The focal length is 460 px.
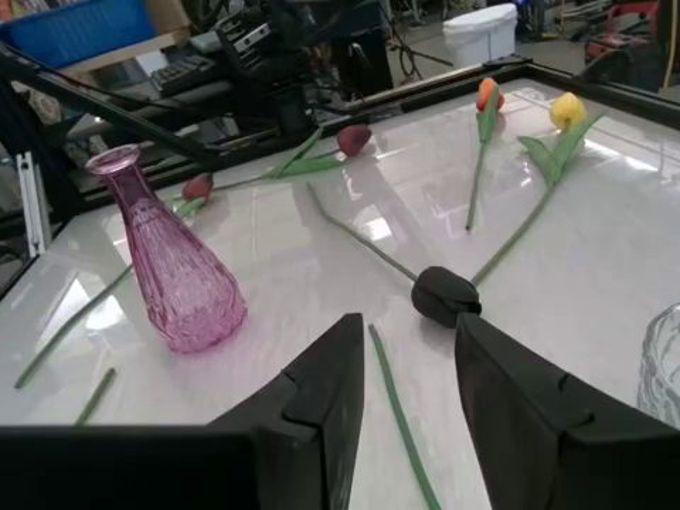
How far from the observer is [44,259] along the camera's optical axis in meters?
0.601

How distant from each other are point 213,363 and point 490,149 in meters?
0.374

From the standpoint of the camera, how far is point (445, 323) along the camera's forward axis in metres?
0.285

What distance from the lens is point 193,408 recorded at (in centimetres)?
30.0

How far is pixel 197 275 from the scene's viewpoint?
0.333 metres

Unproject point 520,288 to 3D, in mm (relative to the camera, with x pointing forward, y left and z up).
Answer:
(306, -124, -23)

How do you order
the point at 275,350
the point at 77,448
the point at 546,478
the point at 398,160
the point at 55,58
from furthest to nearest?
the point at 55,58, the point at 398,160, the point at 275,350, the point at 546,478, the point at 77,448

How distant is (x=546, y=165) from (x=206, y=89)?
868 millimetres

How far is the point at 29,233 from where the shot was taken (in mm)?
641

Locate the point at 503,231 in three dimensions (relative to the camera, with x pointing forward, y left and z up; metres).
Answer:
(0.370, -0.135, 0.019)

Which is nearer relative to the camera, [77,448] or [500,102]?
[77,448]

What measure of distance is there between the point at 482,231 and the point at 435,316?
0.122m

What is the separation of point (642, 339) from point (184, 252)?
0.296 meters

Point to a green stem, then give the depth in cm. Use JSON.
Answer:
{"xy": [398, 411], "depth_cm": 25.1}

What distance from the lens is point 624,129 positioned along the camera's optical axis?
0.462 meters

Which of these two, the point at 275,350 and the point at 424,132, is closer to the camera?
the point at 275,350

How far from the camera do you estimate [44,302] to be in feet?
1.631

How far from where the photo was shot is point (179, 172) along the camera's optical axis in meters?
0.727
